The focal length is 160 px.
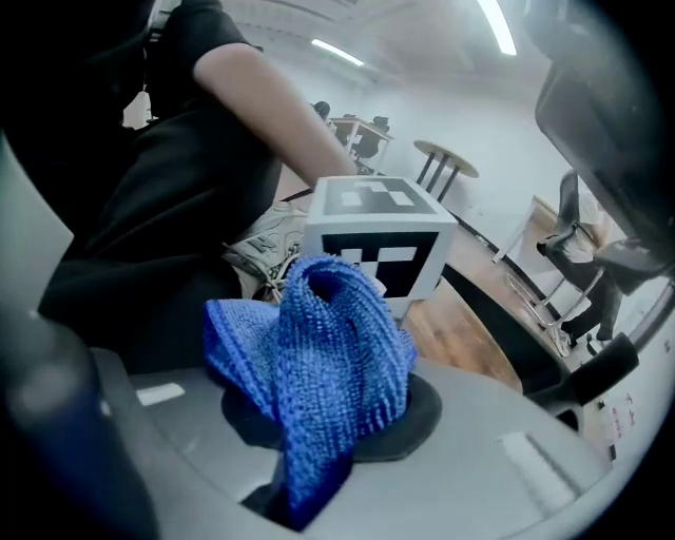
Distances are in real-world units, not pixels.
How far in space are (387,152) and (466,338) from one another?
326.7 cm

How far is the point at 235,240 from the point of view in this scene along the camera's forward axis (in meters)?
0.182

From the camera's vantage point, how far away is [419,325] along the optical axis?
28.3 centimetres

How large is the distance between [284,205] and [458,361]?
1.411 ft

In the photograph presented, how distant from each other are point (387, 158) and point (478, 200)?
173.9 cm

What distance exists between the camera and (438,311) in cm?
33.4

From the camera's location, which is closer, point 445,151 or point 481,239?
point 445,151

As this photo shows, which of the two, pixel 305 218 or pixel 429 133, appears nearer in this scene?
pixel 305 218

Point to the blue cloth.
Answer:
(315, 359)

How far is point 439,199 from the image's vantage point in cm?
207.1

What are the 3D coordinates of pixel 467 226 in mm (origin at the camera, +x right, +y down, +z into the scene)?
(1904, -580, 1886)

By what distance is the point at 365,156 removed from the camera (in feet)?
8.876

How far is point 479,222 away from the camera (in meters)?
1.767

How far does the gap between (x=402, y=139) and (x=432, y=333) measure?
10.664 feet

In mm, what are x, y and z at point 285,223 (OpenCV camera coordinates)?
(-79, -65, 230)

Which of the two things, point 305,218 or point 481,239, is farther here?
point 481,239

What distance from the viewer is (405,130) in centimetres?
217.1

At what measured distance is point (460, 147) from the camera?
1667mm
